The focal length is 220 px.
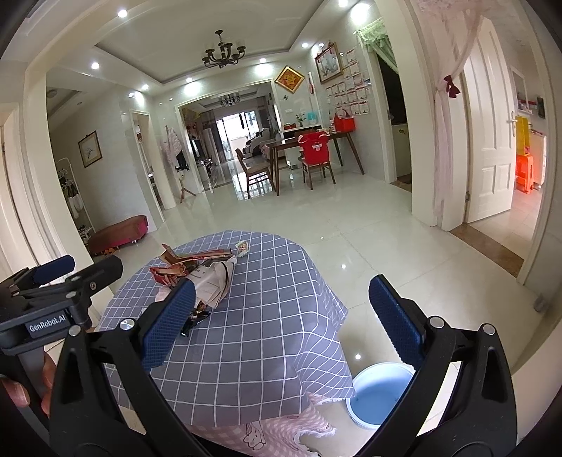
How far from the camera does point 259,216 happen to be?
2695mm

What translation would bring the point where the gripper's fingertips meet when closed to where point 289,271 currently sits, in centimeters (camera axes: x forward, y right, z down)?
(32.3, 1.4, 7.7)

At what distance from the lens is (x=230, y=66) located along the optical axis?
11.895 ft

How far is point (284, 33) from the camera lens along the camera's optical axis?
8.964ft

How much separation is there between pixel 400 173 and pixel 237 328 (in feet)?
10.248

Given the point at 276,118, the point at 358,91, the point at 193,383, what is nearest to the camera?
the point at 193,383

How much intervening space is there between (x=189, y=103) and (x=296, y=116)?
242.5 cm

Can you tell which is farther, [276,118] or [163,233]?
[276,118]

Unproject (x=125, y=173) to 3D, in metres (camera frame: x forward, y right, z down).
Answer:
(2.677, -2.433, -0.678)

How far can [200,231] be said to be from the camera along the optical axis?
2.672 metres

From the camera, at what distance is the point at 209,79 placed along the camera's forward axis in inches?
149.89

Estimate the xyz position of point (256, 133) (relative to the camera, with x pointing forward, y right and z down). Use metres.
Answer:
(5.049, -0.629, -2.069)

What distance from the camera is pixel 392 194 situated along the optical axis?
2406mm

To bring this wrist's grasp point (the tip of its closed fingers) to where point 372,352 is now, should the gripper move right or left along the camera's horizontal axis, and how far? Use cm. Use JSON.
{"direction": "right", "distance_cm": 42.9}

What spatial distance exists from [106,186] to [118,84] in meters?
1.707

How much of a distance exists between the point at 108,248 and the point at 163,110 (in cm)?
307.7

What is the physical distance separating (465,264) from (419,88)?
133.8 centimetres

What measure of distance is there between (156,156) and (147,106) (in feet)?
3.619

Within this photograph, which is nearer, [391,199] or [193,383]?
[193,383]

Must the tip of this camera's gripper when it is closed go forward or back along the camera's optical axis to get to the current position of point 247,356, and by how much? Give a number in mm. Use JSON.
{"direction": "forward", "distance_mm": 145}

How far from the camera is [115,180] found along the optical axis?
8.703 feet

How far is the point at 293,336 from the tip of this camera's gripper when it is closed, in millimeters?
221

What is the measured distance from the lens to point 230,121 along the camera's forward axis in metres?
5.028

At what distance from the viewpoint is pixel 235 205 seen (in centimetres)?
330.6

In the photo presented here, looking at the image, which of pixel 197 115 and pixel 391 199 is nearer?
pixel 391 199

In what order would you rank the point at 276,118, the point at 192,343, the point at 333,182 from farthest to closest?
the point at 276,118 > the point at 333,182 > the point at 192,343

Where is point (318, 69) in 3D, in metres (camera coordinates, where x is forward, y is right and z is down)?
(3.462, 0.694, -2.859)
